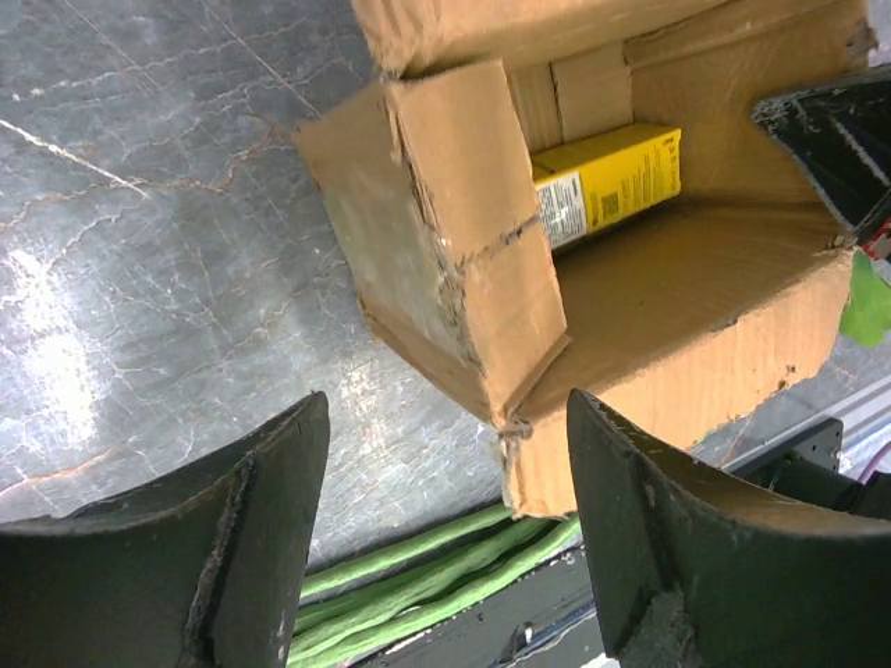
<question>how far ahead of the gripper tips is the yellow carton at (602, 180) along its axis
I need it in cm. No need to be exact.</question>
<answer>About 16 cm.</answer>
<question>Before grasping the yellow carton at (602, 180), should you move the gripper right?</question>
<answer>yep</answer>
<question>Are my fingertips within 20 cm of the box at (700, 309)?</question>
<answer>yep</answer>
